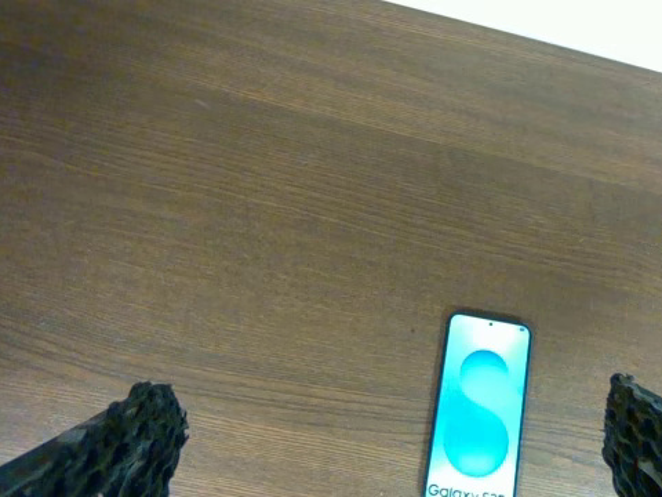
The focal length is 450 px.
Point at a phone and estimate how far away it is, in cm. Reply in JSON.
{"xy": [483, 384], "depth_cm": 38.3}
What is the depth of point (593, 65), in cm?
48.5
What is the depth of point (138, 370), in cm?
36.0
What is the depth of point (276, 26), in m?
0.447
